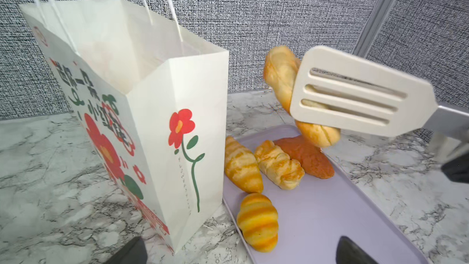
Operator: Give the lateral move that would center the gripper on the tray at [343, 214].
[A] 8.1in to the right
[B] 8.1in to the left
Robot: A
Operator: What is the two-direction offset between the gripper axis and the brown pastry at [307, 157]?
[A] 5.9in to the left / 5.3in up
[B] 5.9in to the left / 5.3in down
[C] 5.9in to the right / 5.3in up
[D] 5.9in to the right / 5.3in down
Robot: D
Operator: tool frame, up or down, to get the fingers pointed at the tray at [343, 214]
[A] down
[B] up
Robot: A
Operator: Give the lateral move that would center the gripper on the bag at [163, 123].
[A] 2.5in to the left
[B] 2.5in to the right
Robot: A
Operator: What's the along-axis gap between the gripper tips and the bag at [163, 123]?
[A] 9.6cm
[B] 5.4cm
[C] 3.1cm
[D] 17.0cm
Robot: A
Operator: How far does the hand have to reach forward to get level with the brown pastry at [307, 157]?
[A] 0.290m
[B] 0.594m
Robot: A
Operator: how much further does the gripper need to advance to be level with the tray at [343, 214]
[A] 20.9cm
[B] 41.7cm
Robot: A
